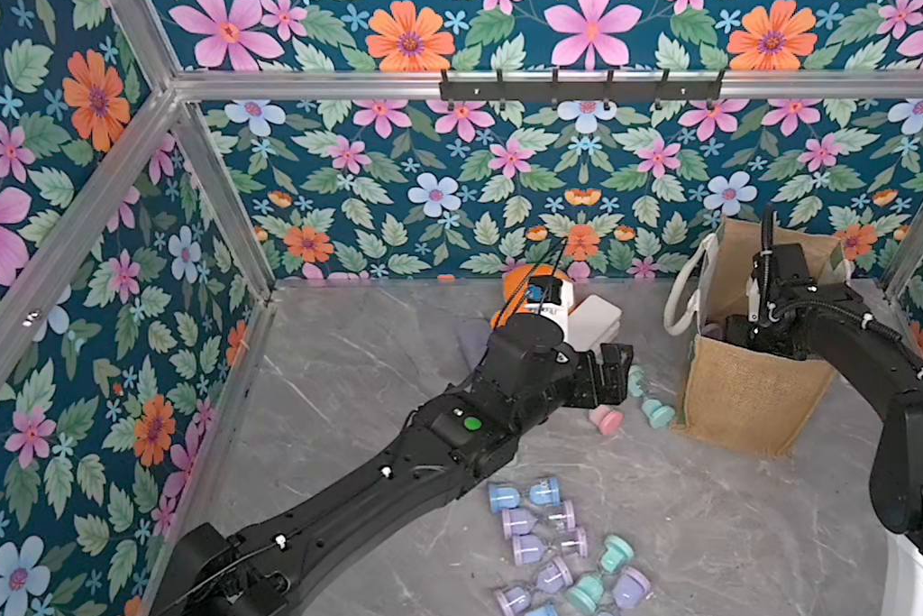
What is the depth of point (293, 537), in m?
0.46
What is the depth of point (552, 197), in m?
1.13
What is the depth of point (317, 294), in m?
1.24
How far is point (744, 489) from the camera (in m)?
0.97
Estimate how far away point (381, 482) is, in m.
0.52
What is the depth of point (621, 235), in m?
1.19
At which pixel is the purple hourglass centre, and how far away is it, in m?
(513, 600), 0.832 m
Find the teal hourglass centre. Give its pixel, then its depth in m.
(617, 551), 0.883 m
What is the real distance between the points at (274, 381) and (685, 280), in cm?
69.1
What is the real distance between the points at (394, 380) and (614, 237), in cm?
46.2
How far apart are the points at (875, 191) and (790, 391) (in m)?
0.46
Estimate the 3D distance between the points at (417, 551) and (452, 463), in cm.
41.5
